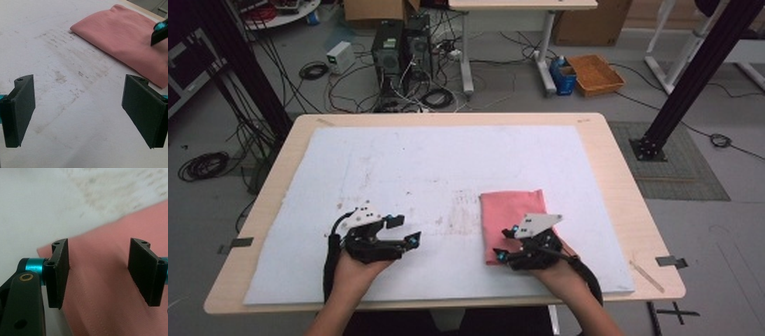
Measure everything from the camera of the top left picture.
- depth of the cloth at (127, 34): 29.7 cm.
- camera range to pixel (67, 108): 16.6 cm.
- relative depth pixel (98, 152) wrt pixel (146, 89): 5.5 cm.
- direct distance the cloth at (127, 34)–pixel (146, 61): 7.8 cm.
- depth of pixel (146, 61): 24.8 cm.
- closer one (pixel (166, 132), pixel (88, 78)): Pixel (166, 132).
- pixel (21, 70) depth from viewpoint: 18.2 cm.
- direct distance pixel (67, 108)–pixel (146, 89): 9.6 cm.
